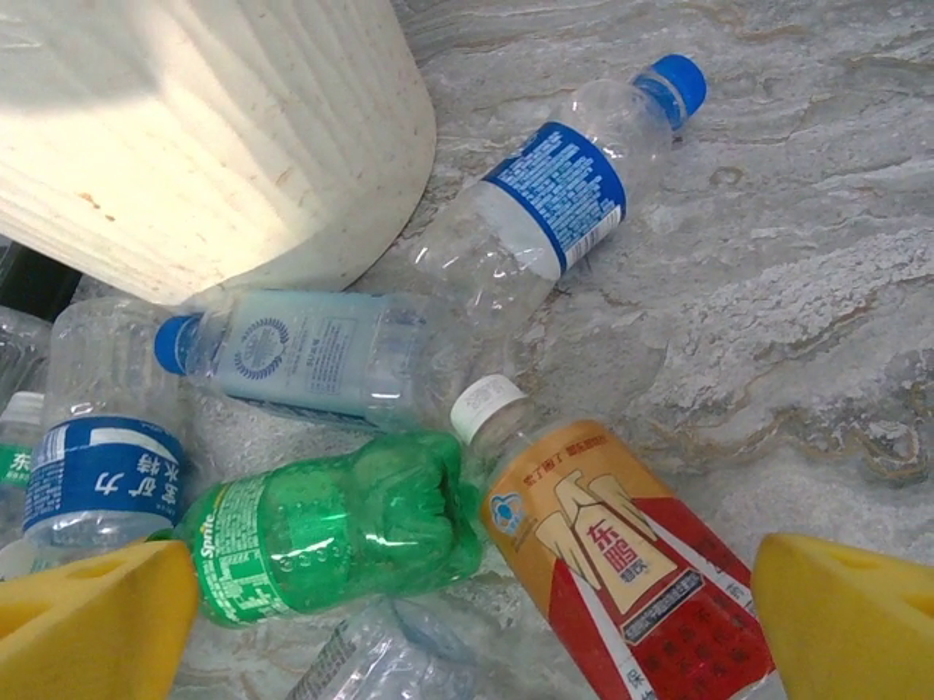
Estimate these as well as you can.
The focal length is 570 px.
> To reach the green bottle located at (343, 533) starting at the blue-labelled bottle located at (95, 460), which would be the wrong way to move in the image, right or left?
Left
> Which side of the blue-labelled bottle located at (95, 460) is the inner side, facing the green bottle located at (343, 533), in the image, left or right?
Right
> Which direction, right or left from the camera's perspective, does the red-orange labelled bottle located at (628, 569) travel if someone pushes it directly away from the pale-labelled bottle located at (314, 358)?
Right
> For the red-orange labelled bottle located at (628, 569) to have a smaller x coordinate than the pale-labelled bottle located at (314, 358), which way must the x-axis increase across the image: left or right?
Left
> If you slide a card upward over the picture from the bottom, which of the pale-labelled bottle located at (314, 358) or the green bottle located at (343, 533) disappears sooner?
The green bottle
